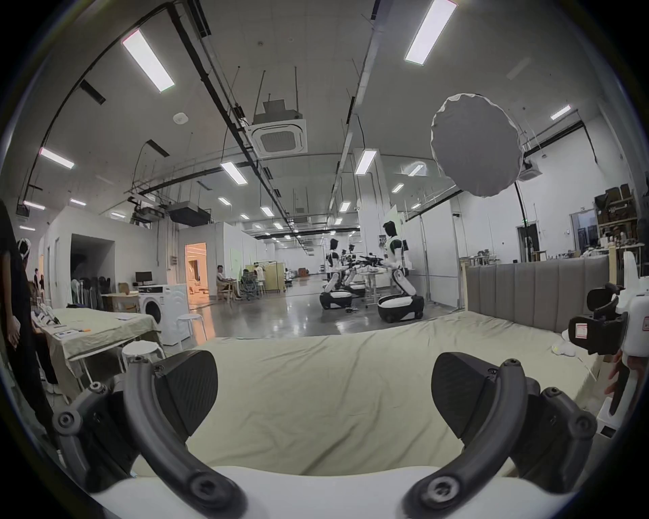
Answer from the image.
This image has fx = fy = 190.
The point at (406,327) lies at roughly 1.2 meters from the camera.
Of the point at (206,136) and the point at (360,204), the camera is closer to the point at (206,136).
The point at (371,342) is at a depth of 1.0 meters.
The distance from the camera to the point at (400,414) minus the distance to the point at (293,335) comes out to -2.3 meters.
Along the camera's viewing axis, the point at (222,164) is 3.6 meters out.
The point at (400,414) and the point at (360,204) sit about 6.9 meters from each other.
